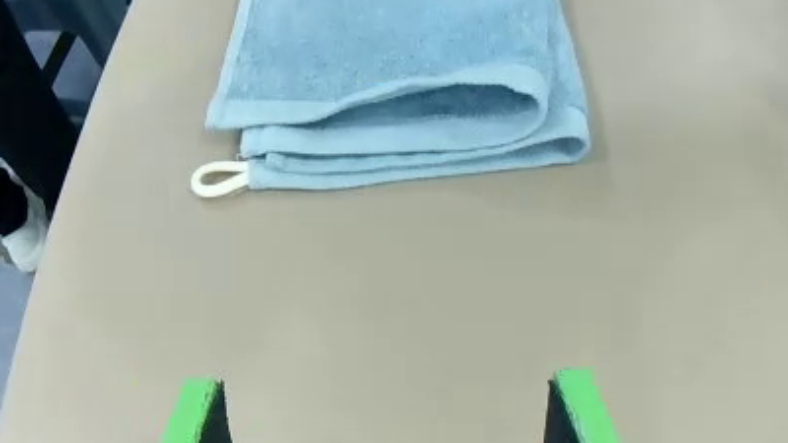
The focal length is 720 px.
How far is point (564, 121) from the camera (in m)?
0.35
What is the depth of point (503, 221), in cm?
33.6
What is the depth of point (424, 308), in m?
0.32
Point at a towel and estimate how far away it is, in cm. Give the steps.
Pixel: (400, 48)
Endpoints: (224, 64), (567, 32)
Size in pixels = √((567 − 224)² + (64 − 32)²) = 344 px
Physical size ≈ 19.6 cm
Depth = focal length × physical size ÷ size in pixels = 720 × 19.6 ÷ 344 = 41.0 cm
